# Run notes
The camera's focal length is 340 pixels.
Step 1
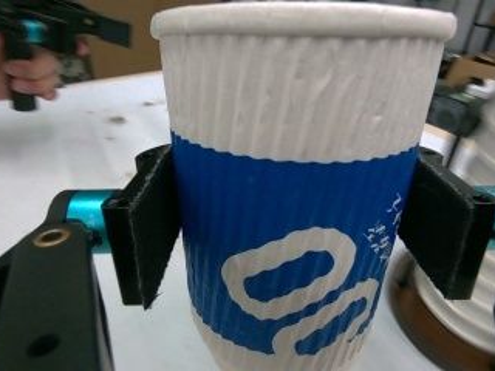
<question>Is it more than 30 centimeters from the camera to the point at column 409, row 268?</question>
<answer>no</answer>
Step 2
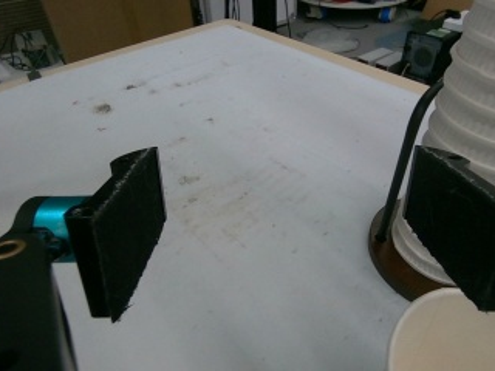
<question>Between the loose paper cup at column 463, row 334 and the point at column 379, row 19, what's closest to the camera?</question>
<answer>the loose paper cup at column 463, row 334</answer>
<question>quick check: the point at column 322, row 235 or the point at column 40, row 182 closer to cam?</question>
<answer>the point at column 322, row 235</answer>
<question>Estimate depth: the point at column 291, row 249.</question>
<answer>27.4 centimeters</answer>
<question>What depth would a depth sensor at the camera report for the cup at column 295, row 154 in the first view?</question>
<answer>6.5 centimeters</answer>
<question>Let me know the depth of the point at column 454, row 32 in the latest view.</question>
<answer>141.4 centimeters</answer>
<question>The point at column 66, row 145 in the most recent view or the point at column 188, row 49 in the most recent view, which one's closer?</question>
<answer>the point at column 66, row 145 in the most recent view</answer>
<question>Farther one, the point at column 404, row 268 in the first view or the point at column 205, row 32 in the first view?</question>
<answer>the point at column 404, row 268 in the first view</answer>
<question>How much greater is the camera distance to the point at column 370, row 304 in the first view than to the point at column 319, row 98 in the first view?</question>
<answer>3.0 centimeters</answer>
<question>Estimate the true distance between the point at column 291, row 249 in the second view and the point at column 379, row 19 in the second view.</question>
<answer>301.8 centimeters</answer>
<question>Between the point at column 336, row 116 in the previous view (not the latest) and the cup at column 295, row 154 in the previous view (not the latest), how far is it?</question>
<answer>1.1 centimeters</answer>
